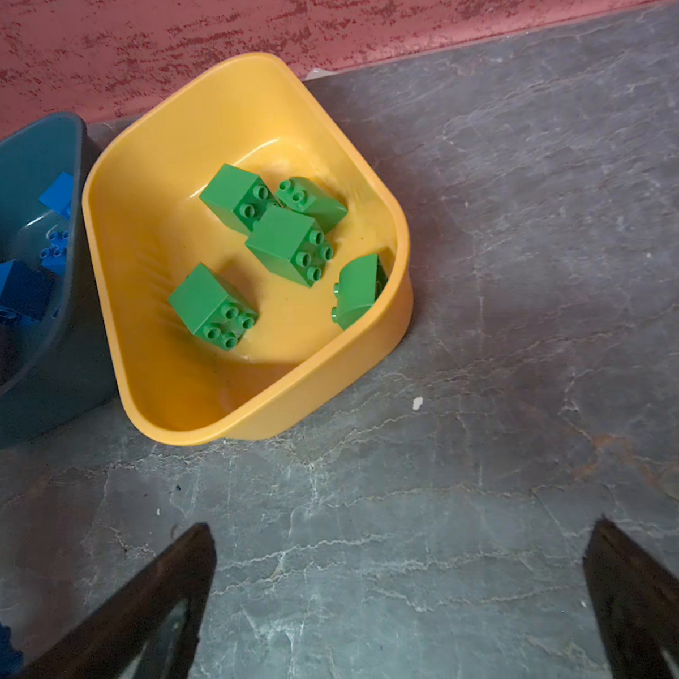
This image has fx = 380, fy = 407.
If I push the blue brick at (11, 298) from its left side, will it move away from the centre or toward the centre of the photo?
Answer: toward the centre
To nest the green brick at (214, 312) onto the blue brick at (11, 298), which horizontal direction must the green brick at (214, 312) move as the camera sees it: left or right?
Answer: left
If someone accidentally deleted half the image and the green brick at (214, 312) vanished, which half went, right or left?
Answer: left
